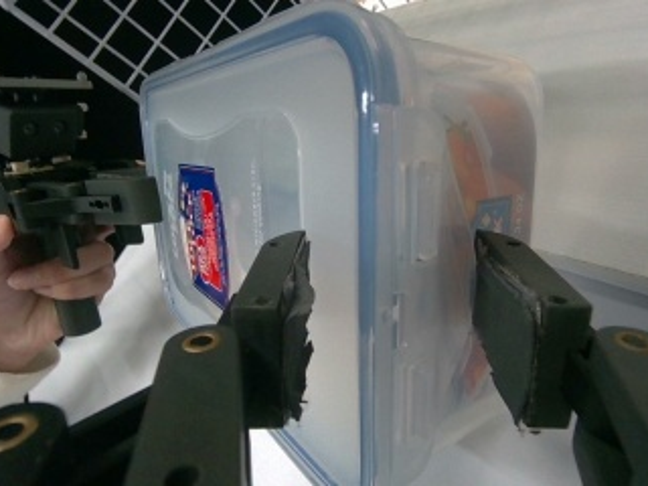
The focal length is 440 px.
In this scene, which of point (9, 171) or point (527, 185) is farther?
point (9, 171)

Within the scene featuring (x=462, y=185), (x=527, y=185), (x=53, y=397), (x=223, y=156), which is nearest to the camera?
(x=462, y=185)

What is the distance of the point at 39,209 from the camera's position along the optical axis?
9.10 inches

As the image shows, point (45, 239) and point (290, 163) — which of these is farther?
point (45, 239)

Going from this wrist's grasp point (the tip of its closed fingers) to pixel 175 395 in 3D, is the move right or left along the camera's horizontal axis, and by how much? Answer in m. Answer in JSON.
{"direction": "left", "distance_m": 0.035}

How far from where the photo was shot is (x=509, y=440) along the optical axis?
14.5 centimetres

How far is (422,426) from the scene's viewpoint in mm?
96

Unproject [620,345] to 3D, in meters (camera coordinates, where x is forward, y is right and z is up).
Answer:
(0.063, 0.045, -0.015)

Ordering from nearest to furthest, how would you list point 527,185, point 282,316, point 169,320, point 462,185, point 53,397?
point 282,316, point 462,185, point 527,185, point 169,320, point 53,397

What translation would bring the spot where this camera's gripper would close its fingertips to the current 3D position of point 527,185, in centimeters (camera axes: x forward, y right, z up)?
(0.8, 4.0, 2.3)

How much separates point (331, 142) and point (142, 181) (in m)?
0.160

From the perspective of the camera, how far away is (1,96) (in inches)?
10.25

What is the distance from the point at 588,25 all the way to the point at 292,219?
0.544 feet

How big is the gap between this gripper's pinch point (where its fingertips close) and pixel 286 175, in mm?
37

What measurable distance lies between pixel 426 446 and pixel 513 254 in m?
0.048

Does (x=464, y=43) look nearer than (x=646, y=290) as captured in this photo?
No

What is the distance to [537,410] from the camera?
2.81 inches

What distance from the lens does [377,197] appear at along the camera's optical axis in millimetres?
78

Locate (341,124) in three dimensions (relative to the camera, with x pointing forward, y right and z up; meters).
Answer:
(0.086, 0.004, 0.023)

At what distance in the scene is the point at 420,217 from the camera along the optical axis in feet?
0.270

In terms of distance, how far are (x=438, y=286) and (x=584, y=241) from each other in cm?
8.7

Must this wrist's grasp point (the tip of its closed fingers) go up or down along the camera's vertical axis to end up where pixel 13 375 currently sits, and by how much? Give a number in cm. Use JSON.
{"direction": "down", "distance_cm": 8.5}

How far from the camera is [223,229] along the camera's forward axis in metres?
0.189

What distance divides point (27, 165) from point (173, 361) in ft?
0.882

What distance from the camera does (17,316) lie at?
0.297 meters

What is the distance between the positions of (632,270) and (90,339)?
472 mm

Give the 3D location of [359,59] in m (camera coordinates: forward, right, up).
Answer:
(0.077, 0.006, 0.032)
